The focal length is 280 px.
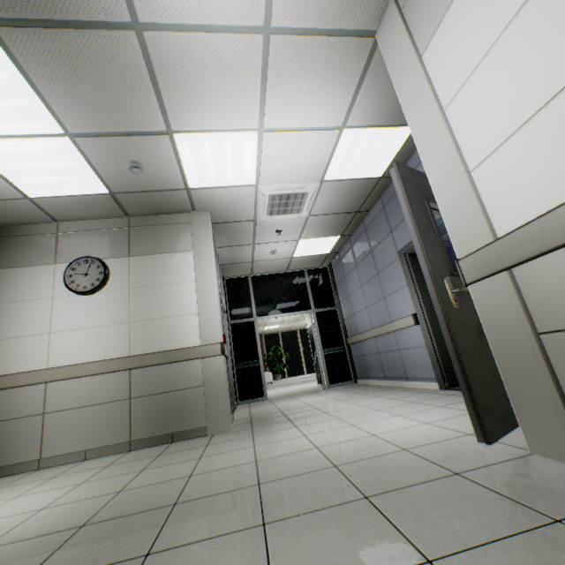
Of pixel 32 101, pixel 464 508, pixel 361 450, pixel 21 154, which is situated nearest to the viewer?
pixel 464 508

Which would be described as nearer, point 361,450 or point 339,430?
point 361,450

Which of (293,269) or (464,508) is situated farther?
(293,269)

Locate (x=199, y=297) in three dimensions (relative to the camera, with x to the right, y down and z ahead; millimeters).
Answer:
(-1226, 227, 4152)

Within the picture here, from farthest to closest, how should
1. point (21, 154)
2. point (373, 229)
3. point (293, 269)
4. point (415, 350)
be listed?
point (293, 269) > point (373, 229) > point (415, 350) > point (21, 154)

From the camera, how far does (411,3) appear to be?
2066 millimetres

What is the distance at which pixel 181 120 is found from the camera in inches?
117

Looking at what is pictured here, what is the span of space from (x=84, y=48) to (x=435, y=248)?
10.3 feet

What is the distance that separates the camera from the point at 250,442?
287 cm

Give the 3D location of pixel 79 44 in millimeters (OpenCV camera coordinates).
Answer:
(-1583, -1851, 2197)

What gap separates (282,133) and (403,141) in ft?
5.61

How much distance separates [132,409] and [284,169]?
3775mm

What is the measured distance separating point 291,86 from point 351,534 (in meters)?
3.40

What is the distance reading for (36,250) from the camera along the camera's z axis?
410 centimetres

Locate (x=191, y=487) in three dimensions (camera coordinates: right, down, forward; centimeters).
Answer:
(-61, 138, 190)

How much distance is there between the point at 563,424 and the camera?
4.47ft

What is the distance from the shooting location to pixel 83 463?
321 cm

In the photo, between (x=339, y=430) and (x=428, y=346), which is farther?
(x=428, y=346)

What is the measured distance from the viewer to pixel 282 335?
20.7 meters

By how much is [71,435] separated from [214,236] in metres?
3.66

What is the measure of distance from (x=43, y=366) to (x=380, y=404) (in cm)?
441

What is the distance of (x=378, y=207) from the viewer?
521 centimetres

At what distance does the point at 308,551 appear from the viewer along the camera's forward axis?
1047mm
